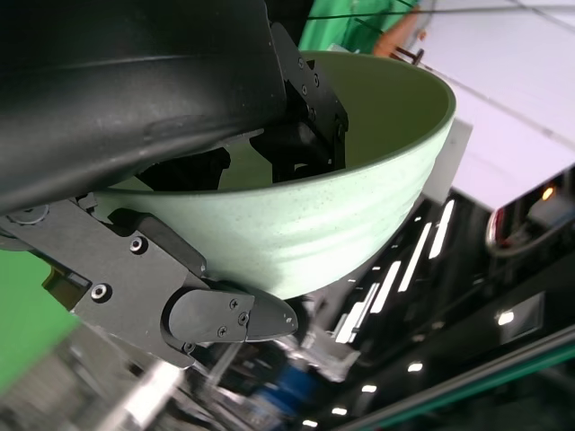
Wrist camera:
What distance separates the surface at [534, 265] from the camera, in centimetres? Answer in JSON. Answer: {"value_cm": 389.4}
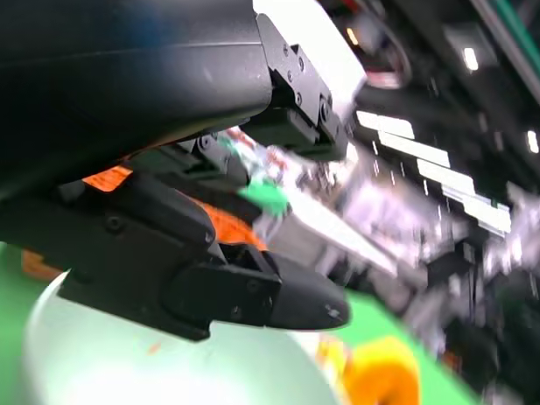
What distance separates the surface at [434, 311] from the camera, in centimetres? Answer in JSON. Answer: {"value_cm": 268.0}
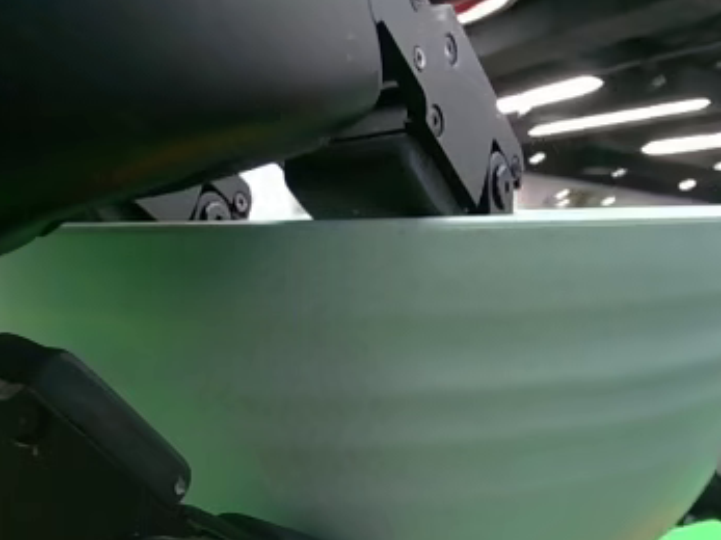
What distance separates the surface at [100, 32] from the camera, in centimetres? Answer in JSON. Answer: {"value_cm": 5.8}
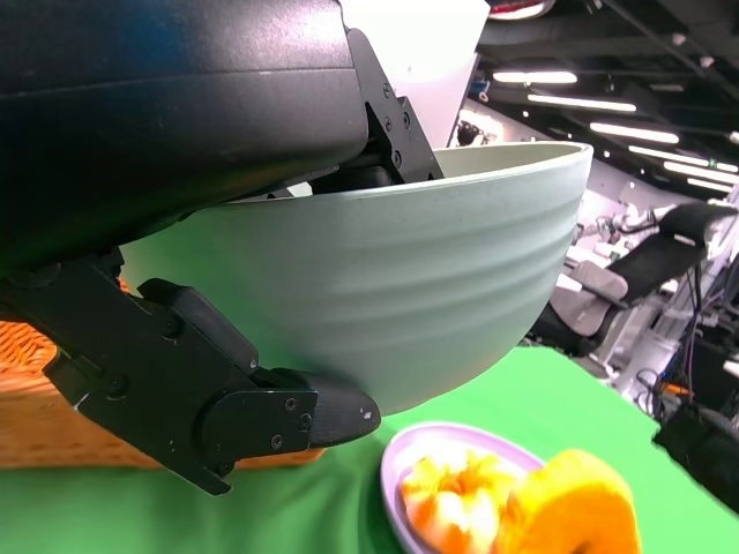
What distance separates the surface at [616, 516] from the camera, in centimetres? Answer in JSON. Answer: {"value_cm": 29.6}
